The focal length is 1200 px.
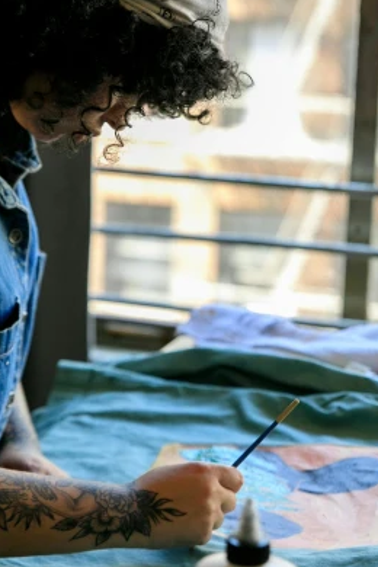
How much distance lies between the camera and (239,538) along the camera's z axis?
2.54 ft

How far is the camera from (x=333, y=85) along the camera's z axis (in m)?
4.03

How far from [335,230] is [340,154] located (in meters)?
0.90

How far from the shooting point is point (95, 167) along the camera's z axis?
2.62 metres

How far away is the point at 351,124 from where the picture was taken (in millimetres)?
2582

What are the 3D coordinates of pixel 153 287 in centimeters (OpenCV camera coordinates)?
(-14, 1, 457)

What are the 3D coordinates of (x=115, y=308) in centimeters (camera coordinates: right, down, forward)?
(-20, 7, 332)

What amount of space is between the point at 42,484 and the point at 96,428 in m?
0.63

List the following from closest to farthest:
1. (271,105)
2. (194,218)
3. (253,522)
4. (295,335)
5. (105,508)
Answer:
1. (253,522)
2. (105,508)
3. (295,335)
4. (271,105)
5. (194,218)

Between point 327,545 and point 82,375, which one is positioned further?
point 82,375

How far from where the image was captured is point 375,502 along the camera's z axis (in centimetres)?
150

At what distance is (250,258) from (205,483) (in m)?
3.57

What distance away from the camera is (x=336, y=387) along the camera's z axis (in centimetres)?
188

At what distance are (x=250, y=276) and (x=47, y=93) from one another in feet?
11.1

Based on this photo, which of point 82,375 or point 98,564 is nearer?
point 98,564

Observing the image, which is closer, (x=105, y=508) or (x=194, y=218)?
(x=105, y=508)

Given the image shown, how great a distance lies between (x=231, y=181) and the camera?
2.72m

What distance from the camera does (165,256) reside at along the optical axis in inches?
185

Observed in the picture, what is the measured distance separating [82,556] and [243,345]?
838 mm

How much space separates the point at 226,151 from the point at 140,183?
19.6 inches

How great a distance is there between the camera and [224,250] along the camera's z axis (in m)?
4.72

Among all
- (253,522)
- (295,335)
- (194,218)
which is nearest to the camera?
(253,522)

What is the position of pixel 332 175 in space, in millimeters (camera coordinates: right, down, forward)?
(602, -455, 5061)
